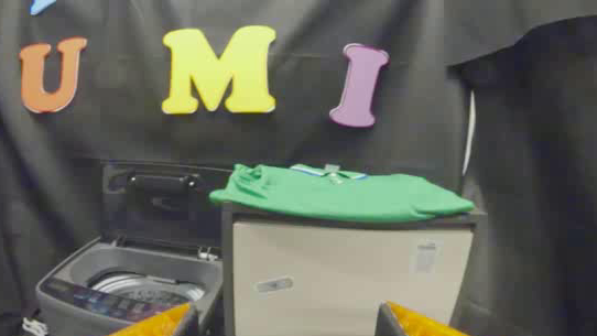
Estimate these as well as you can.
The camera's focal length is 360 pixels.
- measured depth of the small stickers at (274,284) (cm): 49.5
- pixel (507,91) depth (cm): 78.9
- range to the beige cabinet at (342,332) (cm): 50.5
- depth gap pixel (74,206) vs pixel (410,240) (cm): 63.8
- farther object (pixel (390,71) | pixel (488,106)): pixel (390,71)
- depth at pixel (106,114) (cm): 107.7
